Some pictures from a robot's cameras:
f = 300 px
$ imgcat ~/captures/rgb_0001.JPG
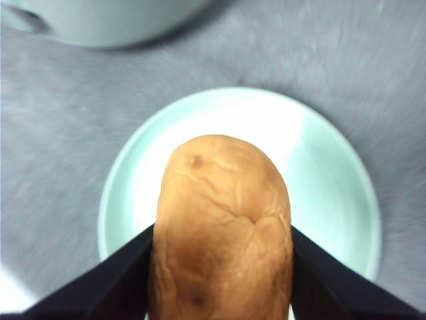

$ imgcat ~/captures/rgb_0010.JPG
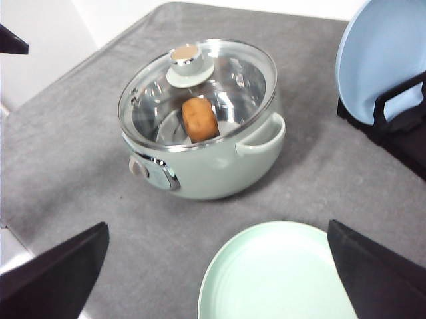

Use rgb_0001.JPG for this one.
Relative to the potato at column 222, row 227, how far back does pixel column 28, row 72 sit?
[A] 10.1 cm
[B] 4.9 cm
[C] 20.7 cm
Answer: [C]
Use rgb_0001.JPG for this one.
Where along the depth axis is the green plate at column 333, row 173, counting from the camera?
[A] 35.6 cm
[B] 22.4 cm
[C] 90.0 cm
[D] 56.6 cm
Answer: [B]
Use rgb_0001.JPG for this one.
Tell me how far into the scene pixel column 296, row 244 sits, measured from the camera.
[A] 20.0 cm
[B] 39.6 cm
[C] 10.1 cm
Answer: [C]
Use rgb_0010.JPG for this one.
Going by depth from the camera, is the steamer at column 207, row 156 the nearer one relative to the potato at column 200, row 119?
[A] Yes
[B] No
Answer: [A]
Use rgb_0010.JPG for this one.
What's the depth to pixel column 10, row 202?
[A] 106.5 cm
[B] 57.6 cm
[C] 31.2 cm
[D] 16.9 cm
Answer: [B]
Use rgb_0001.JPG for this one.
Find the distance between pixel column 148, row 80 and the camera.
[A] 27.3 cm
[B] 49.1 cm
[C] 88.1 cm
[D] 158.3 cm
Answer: [A]
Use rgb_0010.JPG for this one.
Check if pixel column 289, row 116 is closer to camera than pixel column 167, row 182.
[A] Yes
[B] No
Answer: [B]
